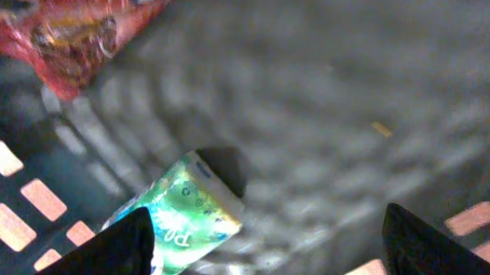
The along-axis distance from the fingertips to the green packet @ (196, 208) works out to 2.3 in.
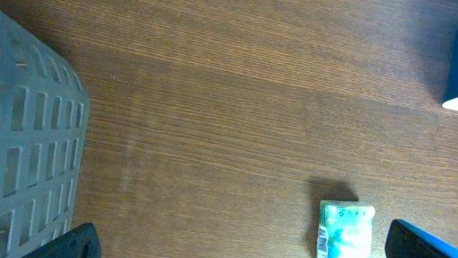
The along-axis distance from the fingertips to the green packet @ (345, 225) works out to 6.2 in.
